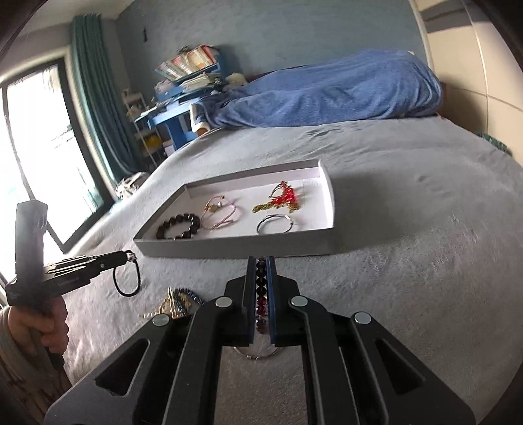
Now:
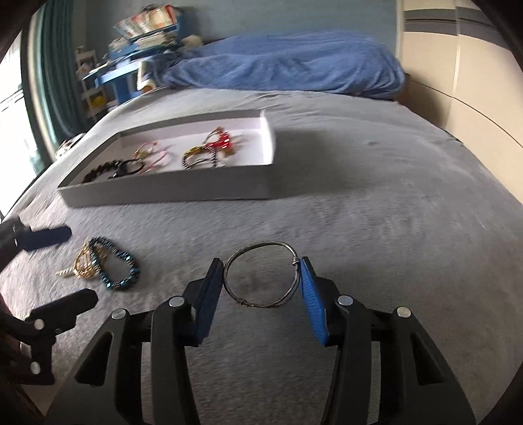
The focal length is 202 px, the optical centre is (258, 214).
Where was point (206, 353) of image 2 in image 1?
[278, 382]
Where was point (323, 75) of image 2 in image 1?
[367, 102]
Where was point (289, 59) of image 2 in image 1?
[332, 90]
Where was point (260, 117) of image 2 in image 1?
[317, 166]
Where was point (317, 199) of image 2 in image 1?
[372, 251]
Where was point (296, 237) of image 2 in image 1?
[354, 289]
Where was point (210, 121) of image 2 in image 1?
[273, 173]
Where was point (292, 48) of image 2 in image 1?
[333, 77]
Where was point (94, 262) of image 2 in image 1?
[180, 309]
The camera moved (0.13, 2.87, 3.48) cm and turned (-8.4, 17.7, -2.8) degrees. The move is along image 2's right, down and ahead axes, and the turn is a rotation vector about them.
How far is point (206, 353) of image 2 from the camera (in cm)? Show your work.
Same point in image 1: (278, 382)
Lens distortion: too large to triangulate
Depth by eye ≈ 9.2 cm
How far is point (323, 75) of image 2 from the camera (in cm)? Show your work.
Same point in image 1: (367, 102)
Lens distortion: too large to triangulate
Depth by eye ≈ 72.6 cm
